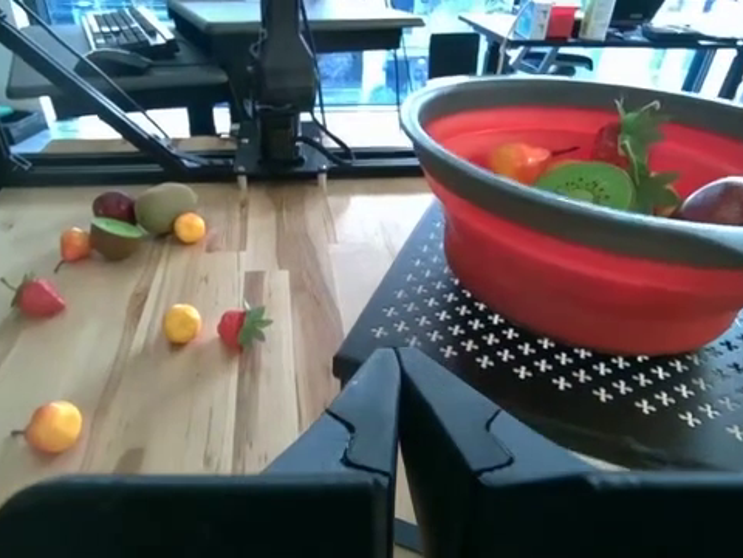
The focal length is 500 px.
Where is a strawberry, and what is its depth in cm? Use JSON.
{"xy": [37, 299], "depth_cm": 42.7}
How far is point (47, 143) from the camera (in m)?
0.77
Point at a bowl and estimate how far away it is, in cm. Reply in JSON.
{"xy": [629, 284], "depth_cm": 17.1}
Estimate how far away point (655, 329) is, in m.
0.20
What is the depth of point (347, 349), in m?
0.22
